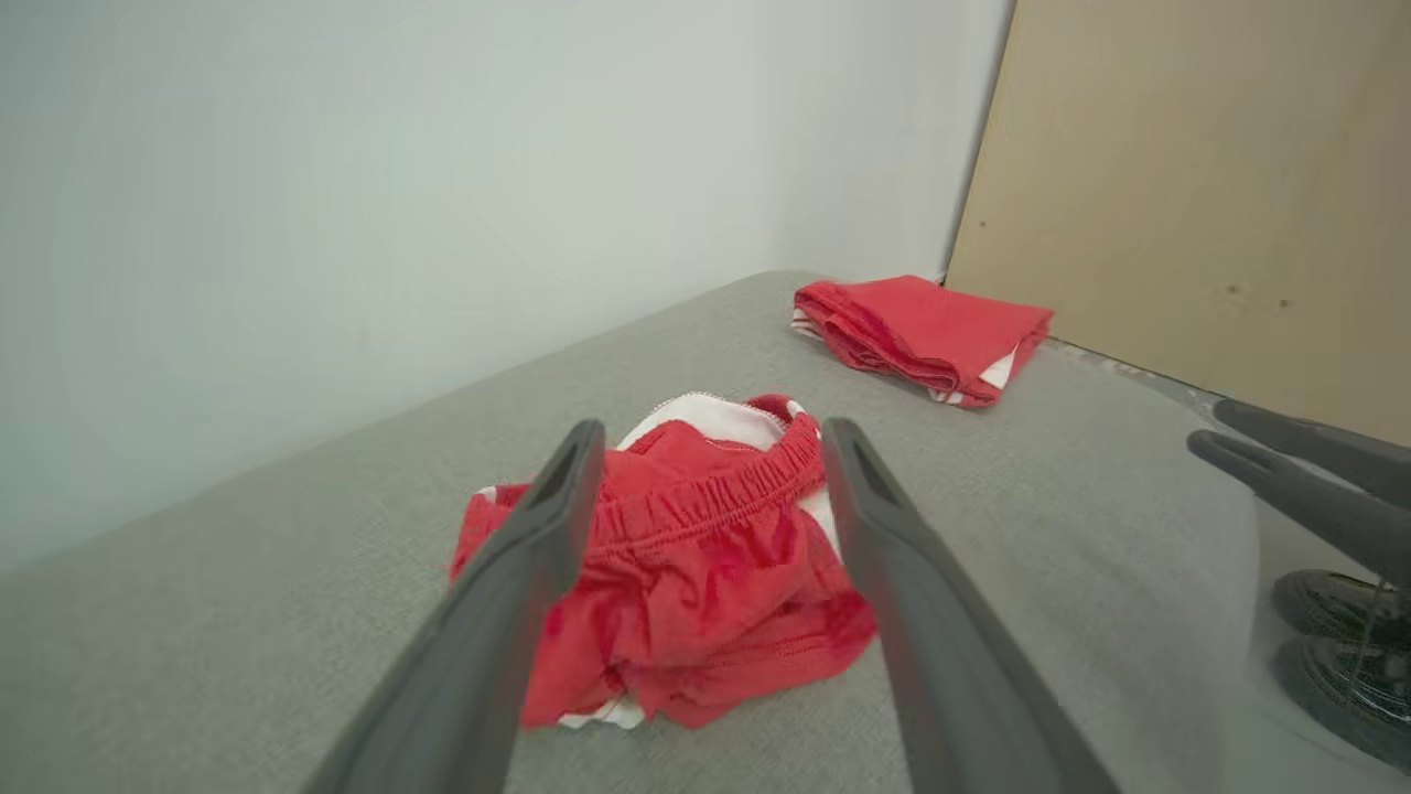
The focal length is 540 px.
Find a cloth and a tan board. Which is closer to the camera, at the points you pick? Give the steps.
Cloth: pixel (706, 475), depth ≈ 20.0 cm
Tan board: pixel (1189, 186), depth ≈ 95.0 cm
Depths: 20.0 < 95.0
Closer: cloth
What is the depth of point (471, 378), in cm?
57.6
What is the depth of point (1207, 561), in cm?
30.3
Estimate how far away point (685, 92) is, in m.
0.63
